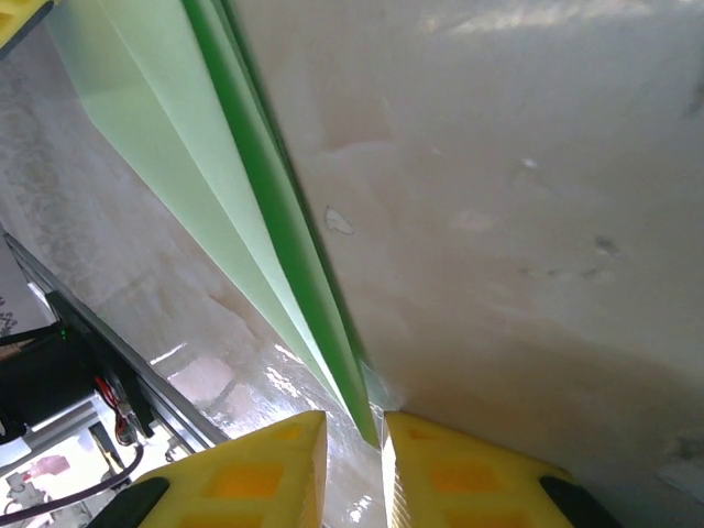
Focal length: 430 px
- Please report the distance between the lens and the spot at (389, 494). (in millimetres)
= 82
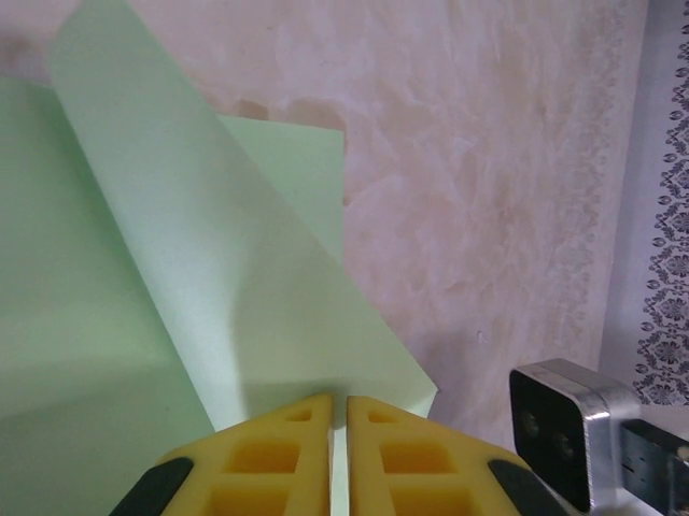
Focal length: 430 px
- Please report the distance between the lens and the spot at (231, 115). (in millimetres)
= 97
